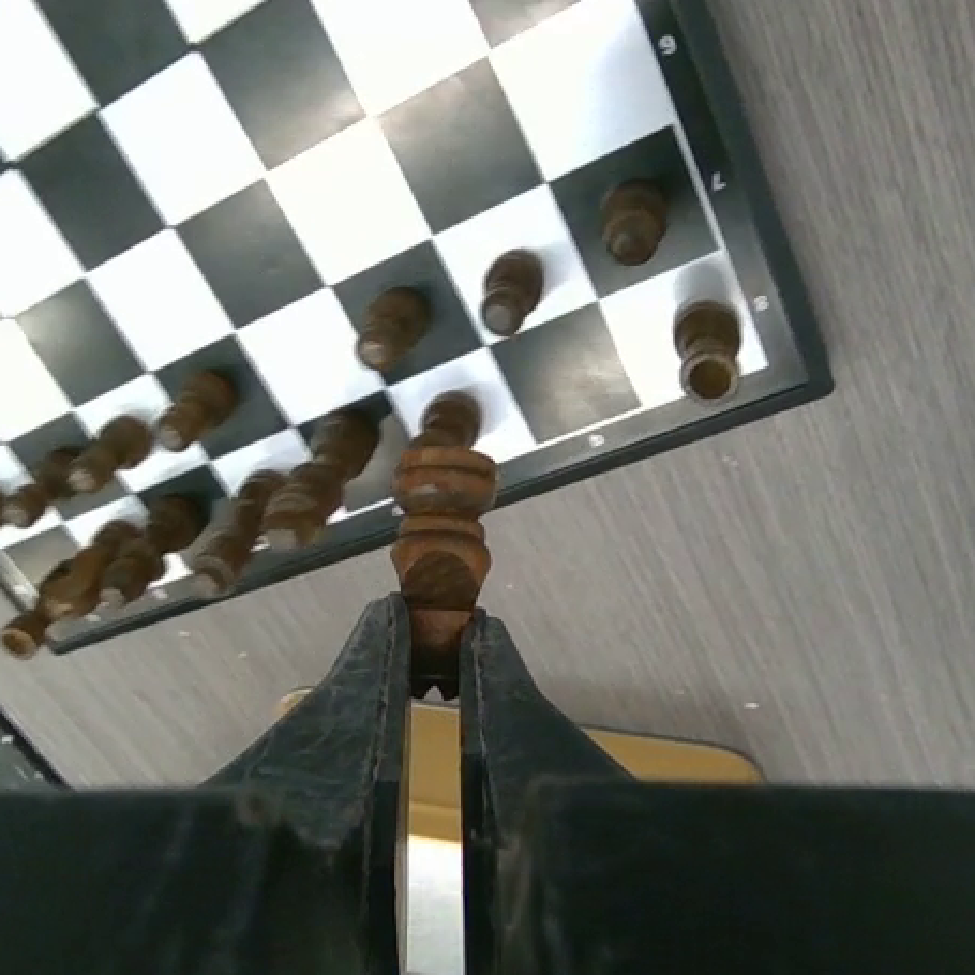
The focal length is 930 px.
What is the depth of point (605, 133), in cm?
21.3
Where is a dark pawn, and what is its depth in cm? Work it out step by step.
Pixel: (511, 279)
Opposite edges: (507, 336), (518, 251)
Apparent span = √((518 - 507)² + (336 - 251)²) = 86 px
Real span ≈ 2.2 cm
Depth = focal length × real span / apparent span = 930 × 2.2 / 86 = 23.8 cm
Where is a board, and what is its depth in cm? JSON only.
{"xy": [63, 202], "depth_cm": 24.7}
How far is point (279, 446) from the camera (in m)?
0.275
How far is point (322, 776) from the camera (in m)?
0.079
